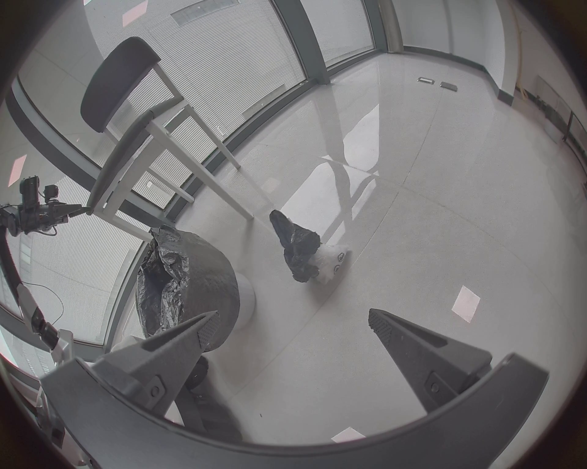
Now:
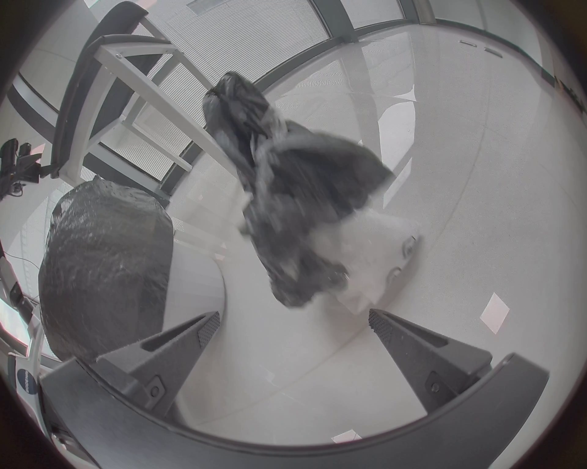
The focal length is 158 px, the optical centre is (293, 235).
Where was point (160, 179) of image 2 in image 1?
[163, 207]
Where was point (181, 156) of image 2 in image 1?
[182, 187]
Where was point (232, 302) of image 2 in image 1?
[259, 296]
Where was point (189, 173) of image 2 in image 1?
[192, 204]
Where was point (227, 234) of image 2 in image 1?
[249, 258]
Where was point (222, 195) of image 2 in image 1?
[238, 231]
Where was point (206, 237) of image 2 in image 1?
[230, 260]
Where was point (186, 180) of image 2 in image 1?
[190, 211]
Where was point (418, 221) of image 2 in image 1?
[347, 250]
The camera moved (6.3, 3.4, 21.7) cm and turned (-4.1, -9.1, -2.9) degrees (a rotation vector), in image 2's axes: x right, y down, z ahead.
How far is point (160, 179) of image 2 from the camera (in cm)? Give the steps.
In image 1: (163, 207)
Lens distortion: too large to triangulate
Depth by eye ~ 65.2 cm
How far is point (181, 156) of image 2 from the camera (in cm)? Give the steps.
In image 1: (182, 187)
Lens distortion: too large to triangulate
Depth by eye ~ 62.4 cm
